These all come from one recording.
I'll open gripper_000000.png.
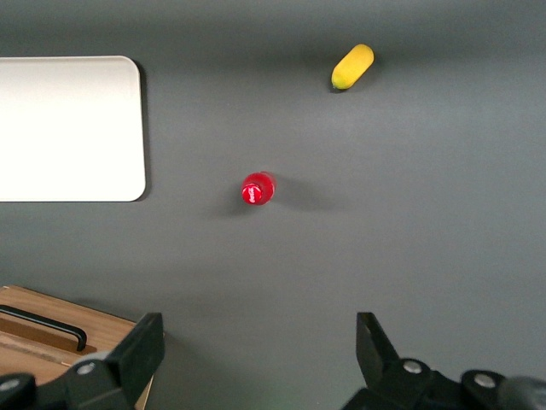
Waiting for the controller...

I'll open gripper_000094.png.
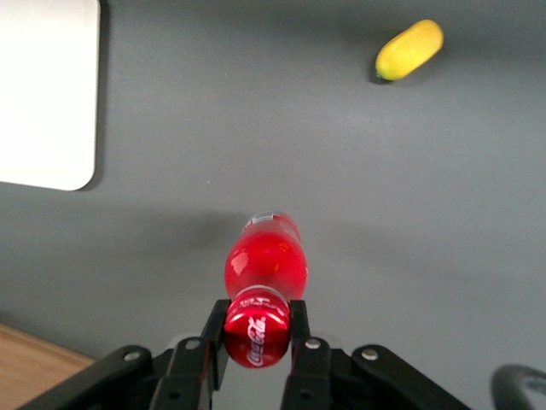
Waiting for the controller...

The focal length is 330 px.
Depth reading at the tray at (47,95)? 42.6 centimeters
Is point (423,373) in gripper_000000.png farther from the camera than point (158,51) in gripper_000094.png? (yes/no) no
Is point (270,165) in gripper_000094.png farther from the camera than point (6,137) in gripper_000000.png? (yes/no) no
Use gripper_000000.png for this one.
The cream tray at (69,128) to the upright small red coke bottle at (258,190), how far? 42.6 centimeters
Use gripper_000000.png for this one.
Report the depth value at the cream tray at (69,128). 62.2 centimeters
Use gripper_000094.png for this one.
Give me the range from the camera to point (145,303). 48.9 centimeters
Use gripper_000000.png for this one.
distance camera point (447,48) 59.0 centimeters
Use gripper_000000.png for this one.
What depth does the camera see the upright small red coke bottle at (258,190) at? 45.1 centimeters
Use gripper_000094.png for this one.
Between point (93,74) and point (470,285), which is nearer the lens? point (93,74)
